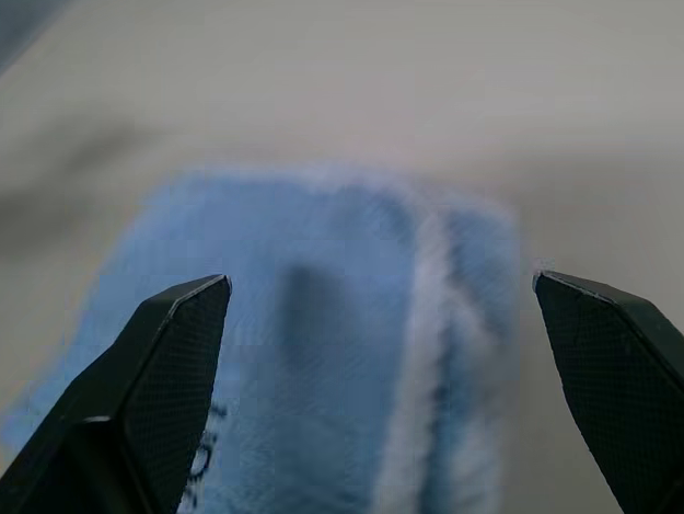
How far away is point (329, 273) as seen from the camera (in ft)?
0.441

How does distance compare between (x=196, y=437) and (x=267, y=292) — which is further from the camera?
(x=267, y=292)

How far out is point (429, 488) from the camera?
0.099m

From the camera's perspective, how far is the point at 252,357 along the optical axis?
0.421ft

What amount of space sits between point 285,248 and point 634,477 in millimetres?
109

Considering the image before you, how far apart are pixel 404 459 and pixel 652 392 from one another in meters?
0.058

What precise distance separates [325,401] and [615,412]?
0.067 metres

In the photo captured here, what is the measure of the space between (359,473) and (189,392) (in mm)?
51

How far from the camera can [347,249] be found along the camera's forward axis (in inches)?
5.41

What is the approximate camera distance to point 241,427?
118mm

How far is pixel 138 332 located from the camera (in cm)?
6.8

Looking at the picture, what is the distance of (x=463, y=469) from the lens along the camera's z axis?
9.8 centimetres

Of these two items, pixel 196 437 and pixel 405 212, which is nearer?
pixel 196 437

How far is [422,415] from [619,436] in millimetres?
45

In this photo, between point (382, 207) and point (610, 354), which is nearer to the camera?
point (610, 354)

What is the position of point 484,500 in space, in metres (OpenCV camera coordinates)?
(0.031, 0.053, 0.093)

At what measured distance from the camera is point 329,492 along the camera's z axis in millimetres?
104

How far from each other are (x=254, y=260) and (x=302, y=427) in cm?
5.9

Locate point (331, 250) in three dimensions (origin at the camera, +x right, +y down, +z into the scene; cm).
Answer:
(-0.3, -0.2, 13.9)

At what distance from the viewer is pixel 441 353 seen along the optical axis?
0.369 ft

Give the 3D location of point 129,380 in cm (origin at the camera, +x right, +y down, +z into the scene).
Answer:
(-2.9, 1.7, 5.9)
